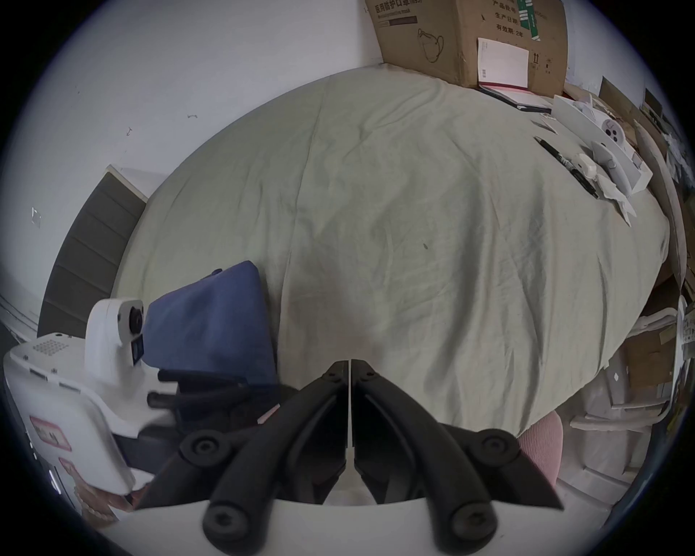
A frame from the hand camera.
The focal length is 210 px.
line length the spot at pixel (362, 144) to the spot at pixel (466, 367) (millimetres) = 305
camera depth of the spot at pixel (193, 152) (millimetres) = 708
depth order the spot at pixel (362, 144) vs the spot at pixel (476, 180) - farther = spot at pixel (362, 144)
